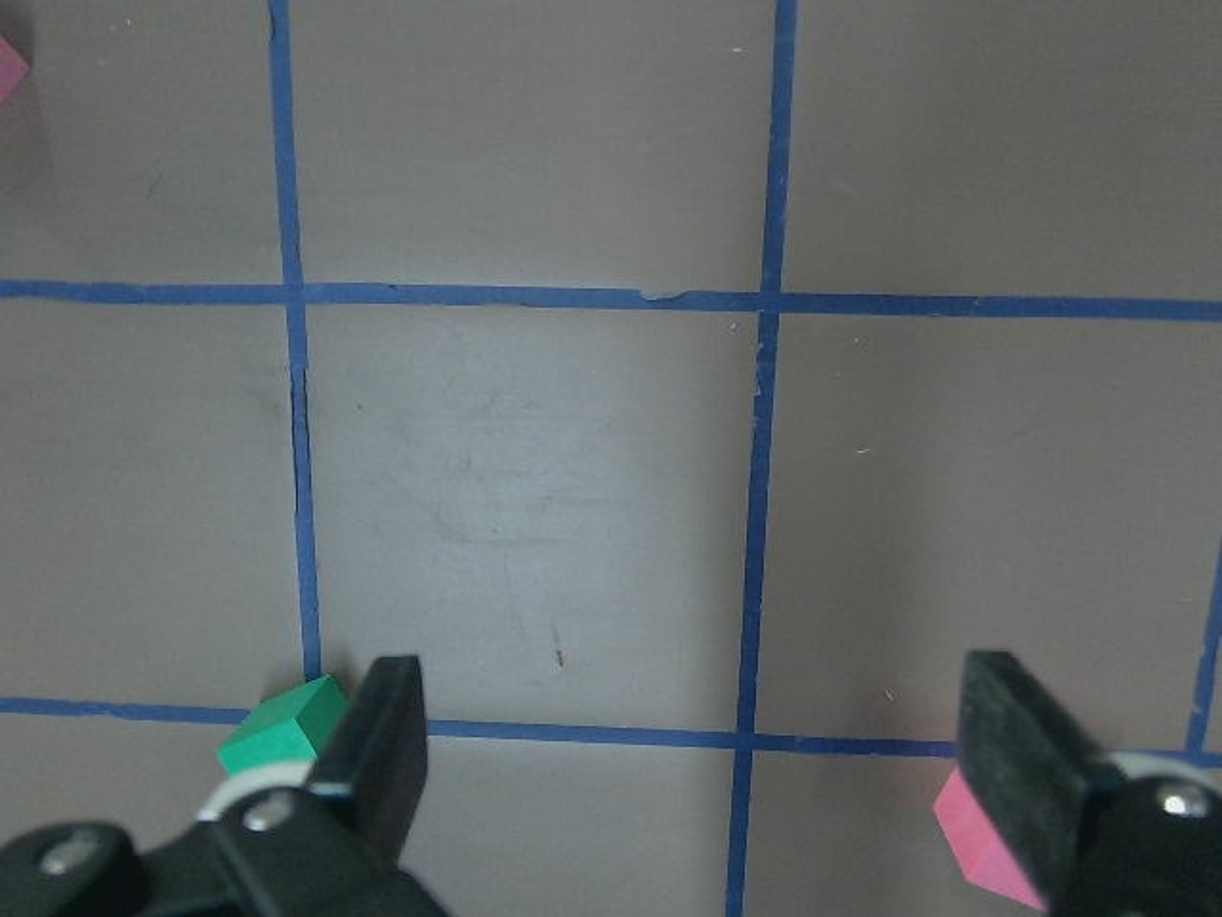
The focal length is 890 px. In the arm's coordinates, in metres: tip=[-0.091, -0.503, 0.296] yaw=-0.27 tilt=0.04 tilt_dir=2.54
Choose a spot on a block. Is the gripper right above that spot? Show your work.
Block: pixel (291, 726)
Where the gripper would land: (686, 418)
Error right in the picture: about -0.200 m
Error up in the picture: about -0.150 m
Picture right, in the arm's axes = (cos(yaw), sin(yaw)) = (cos(-0.27), sin(-0.27)) = (0.964, -0.267)
Picture up, in the arm's axes = (-sin(yaw), cos(yaw)) = (0.267, 0.964)
Move = error right * picture right + error up * picture up = -0.200 * (0.964, -0.267) + (-0.150) * (0.267, 0.964) = (-0.233, -0.091) m
Goal = tip + move = (-0.091, -0.503) + (-0.233, -0.091) = (-0.324, -0.594) m
Distance to move = sqrt((-0.233)^2 + (-0.091)^2) = 0.250 m
Lined up (within 0.02 m)? 0.250 >= 0.02, so no
